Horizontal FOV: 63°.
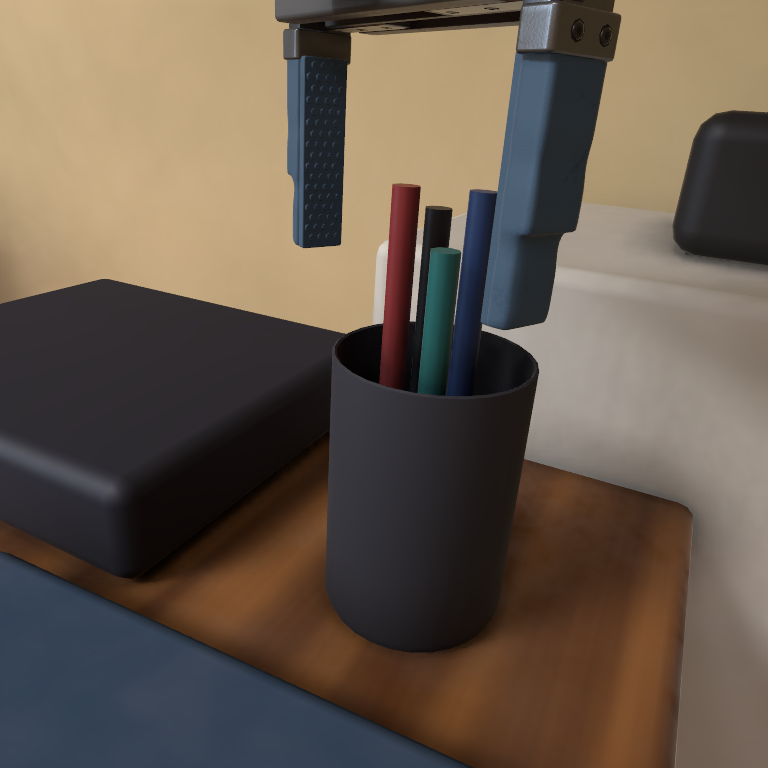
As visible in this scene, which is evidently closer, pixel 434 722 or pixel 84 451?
pixel 434 722

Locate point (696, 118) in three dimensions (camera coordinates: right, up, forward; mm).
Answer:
(352, 299, 711)

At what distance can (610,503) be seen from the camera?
0.412 m

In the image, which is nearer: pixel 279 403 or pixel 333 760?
pixel 333 760

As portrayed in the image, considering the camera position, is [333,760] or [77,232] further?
[77,232]

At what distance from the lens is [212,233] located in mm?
1073

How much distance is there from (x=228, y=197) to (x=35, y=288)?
1.893ft

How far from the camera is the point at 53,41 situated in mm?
1086

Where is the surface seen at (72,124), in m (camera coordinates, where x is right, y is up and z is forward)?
(-0.558, 0.465, 1.131)

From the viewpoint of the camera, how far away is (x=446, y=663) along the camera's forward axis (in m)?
0.285

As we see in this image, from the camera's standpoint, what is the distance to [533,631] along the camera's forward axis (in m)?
0.306

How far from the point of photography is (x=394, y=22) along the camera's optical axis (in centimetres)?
22.2

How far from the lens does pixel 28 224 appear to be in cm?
127.5

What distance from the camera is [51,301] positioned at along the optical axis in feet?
1.742

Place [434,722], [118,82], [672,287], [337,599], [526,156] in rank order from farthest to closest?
[118,82]
[672,287]
[337,599]
[434,722]
[526,156]

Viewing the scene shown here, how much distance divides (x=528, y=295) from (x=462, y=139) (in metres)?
0.716

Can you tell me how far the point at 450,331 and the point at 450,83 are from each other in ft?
2.236

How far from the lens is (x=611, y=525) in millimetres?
390

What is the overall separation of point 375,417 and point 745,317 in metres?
0.248

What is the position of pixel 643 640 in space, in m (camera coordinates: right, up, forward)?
(0.126, -0.124, 0.305)

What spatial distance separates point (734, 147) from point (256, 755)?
1.470ft

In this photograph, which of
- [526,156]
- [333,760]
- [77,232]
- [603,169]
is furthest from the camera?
[77,232]

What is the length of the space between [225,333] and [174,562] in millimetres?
202
